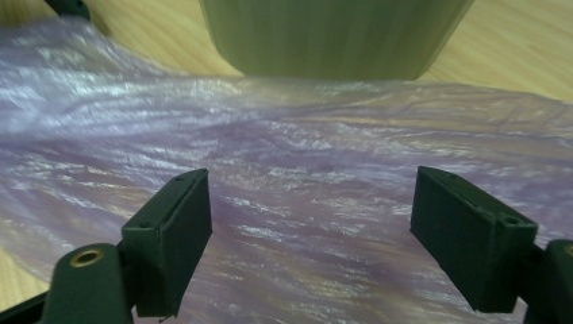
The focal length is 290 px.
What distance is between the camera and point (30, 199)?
0.412ft

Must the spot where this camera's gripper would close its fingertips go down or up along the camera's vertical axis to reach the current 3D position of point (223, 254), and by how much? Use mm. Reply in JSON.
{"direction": "down", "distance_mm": 30}

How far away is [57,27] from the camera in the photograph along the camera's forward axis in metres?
0.190

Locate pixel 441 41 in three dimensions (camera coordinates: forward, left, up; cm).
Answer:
(16.1, -8.6, 6.7)

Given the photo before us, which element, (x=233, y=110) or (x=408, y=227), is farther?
(x=233, y=110)

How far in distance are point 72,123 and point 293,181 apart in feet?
0.387

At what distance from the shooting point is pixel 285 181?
0.134m

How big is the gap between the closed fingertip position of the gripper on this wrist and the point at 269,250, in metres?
0.033

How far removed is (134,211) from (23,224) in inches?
1.71

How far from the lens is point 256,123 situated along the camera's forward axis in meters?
0.153

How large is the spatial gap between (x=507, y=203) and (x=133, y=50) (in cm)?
22.3

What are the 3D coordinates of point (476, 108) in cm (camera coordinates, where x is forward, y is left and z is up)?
(16.8, -10.9, 3.1)

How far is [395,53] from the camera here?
148 mm

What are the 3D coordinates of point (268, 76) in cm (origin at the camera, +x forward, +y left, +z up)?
(16.7, 1.0, 4.9)

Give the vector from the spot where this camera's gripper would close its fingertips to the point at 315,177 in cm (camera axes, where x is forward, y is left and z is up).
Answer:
(2.3, -0.5, -0.1)

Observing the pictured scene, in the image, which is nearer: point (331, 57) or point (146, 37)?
point (331, 57)

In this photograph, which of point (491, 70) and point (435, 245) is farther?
point (491, 70)

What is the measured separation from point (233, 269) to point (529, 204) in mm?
135

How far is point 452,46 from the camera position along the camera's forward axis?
20.1cm

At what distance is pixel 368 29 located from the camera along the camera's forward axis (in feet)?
0.434

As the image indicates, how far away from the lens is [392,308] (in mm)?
106

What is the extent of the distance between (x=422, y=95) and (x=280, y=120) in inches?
3.41

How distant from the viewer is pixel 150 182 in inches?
5.19

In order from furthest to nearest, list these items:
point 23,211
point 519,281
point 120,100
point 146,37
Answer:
point 146,37
point 120,100
point 23,211
point 519,281

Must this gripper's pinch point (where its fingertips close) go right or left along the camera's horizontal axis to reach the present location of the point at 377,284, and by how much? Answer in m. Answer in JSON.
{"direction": "right", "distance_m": 0.026}

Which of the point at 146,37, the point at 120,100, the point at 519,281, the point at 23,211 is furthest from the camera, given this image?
the point at 146,37

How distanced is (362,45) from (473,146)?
7.8cm
